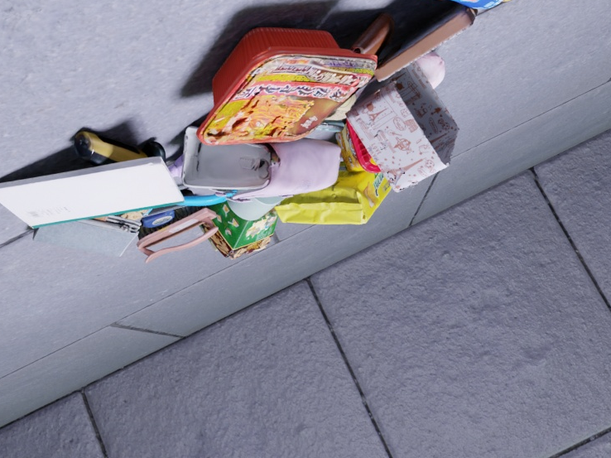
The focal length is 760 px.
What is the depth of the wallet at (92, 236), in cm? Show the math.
Edges: (35, 229), (129, 245)
Actual size ≈ 13.4 cm
Size in pixels = √((129 - 35)² + (245 - 229)²) = 95 px
Distance = focal length × actual size / size in pixels = 760 × 13.4 / 95 = 107.2 cm
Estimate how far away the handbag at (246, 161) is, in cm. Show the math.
Edges: (176, 161), (338, 177)
Actual size ≈ 22.5 cm
Size in pixels = √((338 - 176)² + (177 - 161)²) = 163 px
Distance = focal length × actual size / size in pixels = 760 × 22.5 / 163 = 104.9 cm
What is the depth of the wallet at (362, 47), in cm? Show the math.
Edges: (383, 13), (333, 120)
Actual size ≈ 14.7 cm
Size in pixels = √((383 - 333)² + (120 - 13)²) = 118 px
Distance = focal length × actual size / size in pixels = 760 × 14.7 / 118 = 94.7 cm
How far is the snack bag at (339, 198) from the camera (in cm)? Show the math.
Edges: (284, 199), (384, 199)
Actual size ≈ 18.0 cm
Size in pixels = 384 - 284 = 100 px
Distance = focal length × actual size / size in pixels = 760 × 18.0 / 100 = 136.8 cm
